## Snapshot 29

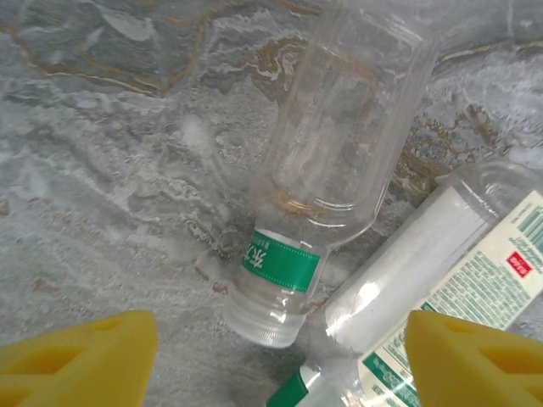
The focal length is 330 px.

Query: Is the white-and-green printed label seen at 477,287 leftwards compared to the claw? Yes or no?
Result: No.
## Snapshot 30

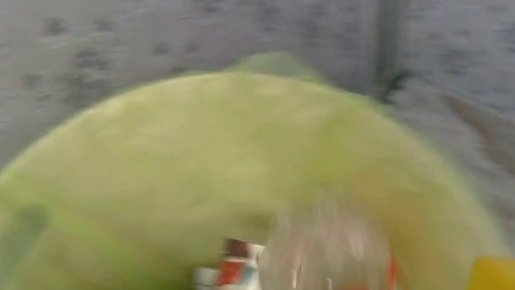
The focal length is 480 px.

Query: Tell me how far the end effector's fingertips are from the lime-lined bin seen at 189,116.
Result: Roughly 7.7 in.
